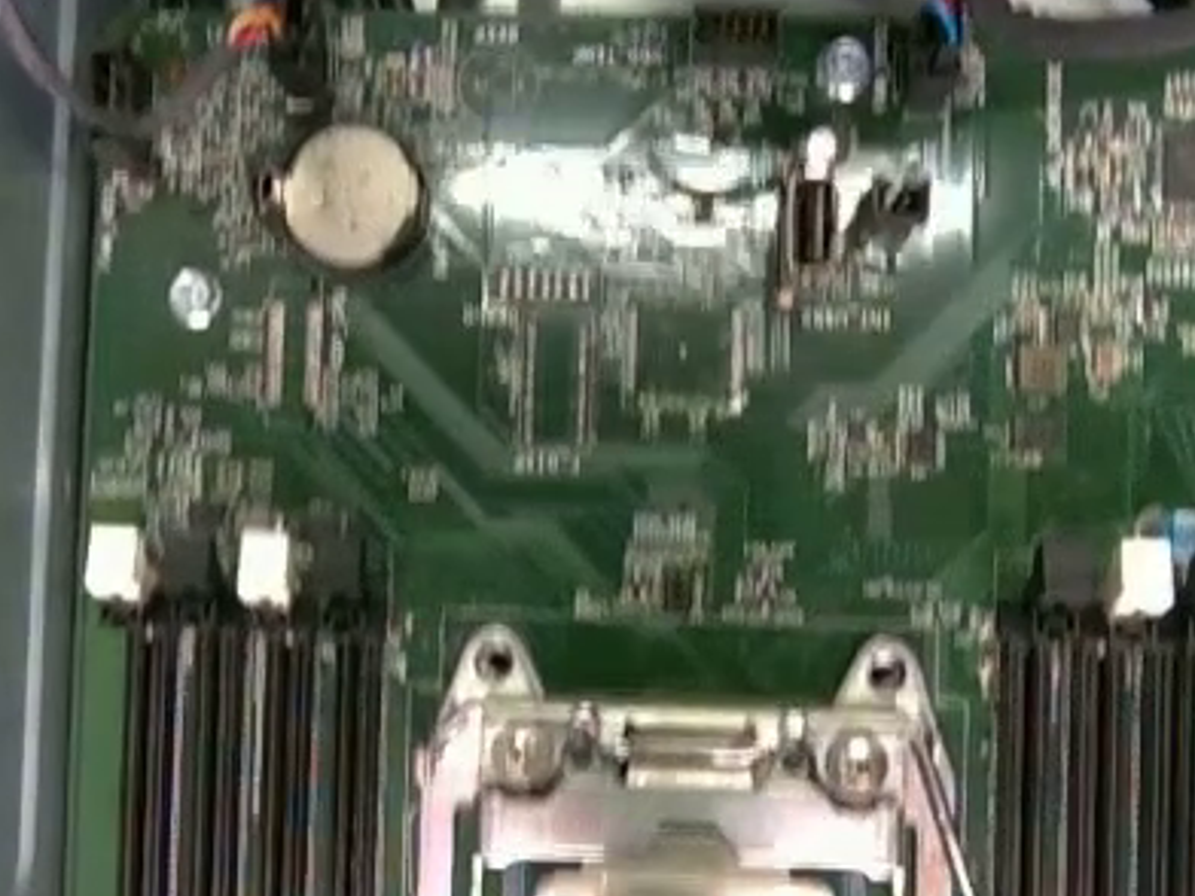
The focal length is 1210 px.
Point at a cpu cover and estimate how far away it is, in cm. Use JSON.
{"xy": [659, 757], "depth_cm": 16.8}
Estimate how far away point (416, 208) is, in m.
0.17
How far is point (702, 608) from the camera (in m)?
0.17
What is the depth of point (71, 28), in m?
0.17
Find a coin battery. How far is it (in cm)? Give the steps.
Pixel: (346, 196)
Opposite edges: (317, 261), (382, 133)
Size in the image = √((382 − 317)² + (261 − 133)²) = 144 px
True size ≈ 2.1 cm
Depth = focal length × true size / size in the image = 1210 × 2.1 / 144 = 17.6 cm
